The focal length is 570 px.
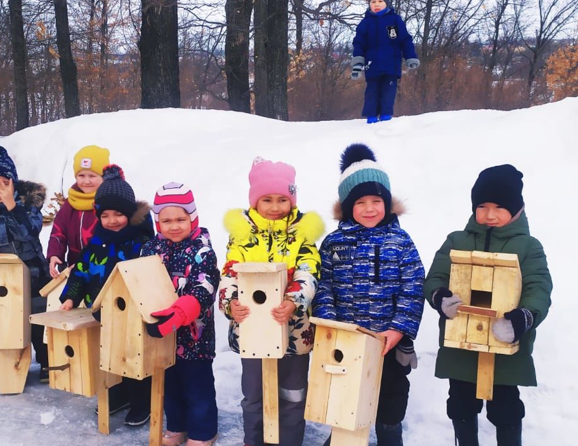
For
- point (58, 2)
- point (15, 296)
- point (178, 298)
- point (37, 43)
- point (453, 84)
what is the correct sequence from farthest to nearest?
point (453, 84) → point (37, 43) → point (58, 2) → point (15, 296) → point (178, 298)

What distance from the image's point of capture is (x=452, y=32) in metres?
23.4

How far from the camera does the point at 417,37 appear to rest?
69.7ft

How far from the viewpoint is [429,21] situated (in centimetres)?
2001

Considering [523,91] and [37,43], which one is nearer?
[37,43]

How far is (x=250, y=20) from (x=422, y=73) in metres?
9.82

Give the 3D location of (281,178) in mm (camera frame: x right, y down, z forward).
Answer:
(-39, -230, 2945)

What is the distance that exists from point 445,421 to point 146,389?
1847mm

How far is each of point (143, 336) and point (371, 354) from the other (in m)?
1.15

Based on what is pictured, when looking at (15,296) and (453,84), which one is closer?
(15,296)

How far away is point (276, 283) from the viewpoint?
2756mm

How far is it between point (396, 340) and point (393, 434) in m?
0.61

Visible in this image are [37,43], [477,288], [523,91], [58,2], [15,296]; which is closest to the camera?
[477,288]

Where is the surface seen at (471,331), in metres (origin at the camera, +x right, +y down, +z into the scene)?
(0.81, 0.48, 2.49)

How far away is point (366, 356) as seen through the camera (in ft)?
8.57

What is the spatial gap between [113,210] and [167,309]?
0.89 m

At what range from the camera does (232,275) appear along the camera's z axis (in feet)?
9.66

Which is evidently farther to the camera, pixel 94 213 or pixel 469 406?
pixel 94 213

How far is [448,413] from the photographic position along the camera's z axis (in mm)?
2928

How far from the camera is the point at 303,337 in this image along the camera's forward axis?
2.93 meters

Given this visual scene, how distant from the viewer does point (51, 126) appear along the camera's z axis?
27.2 feet

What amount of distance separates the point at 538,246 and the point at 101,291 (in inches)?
88.2

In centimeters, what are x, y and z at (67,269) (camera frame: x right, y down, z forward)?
(-144, 30, 376)
